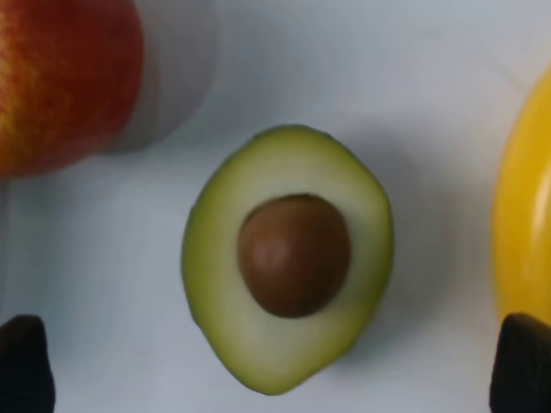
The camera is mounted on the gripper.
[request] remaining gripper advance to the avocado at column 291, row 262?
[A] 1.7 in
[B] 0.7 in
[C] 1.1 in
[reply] [A] 1.7 in
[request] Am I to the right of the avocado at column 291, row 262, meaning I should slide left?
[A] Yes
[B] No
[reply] [B] No
